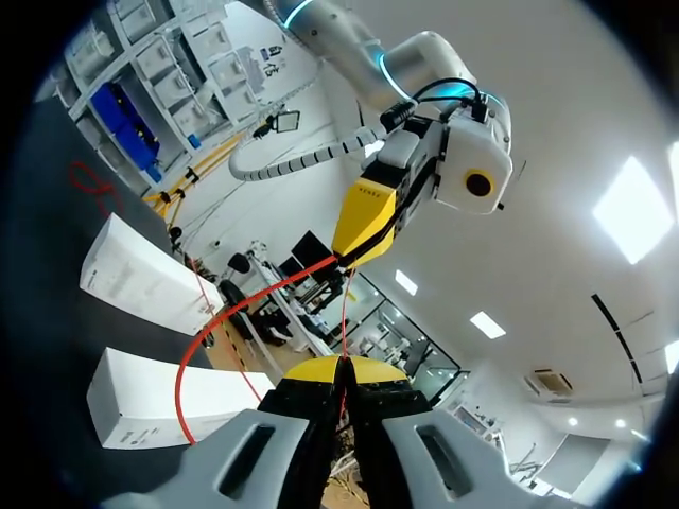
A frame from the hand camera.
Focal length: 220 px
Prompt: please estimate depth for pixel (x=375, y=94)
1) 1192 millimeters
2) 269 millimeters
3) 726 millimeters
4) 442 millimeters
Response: 2

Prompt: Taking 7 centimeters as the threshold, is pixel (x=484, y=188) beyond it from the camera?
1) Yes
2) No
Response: 1

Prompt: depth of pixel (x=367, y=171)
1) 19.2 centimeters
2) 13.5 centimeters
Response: 2

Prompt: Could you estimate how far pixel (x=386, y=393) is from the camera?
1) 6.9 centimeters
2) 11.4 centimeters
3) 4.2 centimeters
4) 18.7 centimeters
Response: 1

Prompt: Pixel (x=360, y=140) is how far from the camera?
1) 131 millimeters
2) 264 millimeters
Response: 1

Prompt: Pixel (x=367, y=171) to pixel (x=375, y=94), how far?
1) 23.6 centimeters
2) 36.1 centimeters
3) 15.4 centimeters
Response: 1

